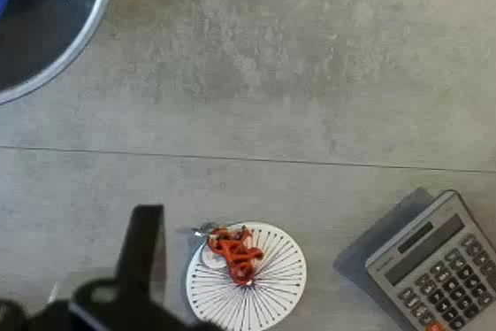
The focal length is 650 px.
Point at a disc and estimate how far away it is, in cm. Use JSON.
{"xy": [257, 305], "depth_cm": 55.4}
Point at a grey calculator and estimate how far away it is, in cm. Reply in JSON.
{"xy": [440, 270], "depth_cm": 57.2}
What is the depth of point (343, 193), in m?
0.547
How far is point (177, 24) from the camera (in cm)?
47.5
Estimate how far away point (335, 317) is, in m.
0.585
